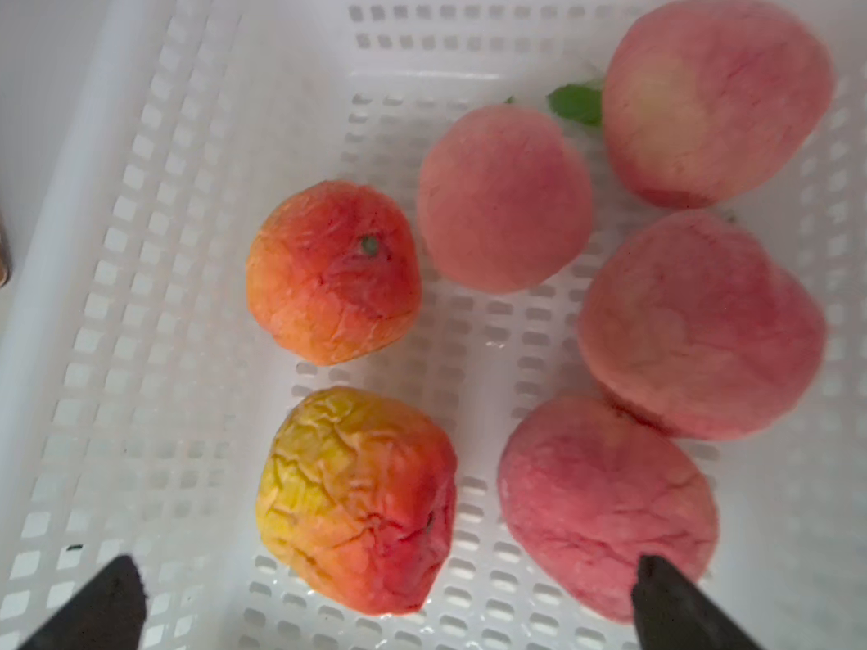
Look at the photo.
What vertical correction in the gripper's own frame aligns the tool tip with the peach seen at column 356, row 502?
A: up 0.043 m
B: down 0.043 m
B
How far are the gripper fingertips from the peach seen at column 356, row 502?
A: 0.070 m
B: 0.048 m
A
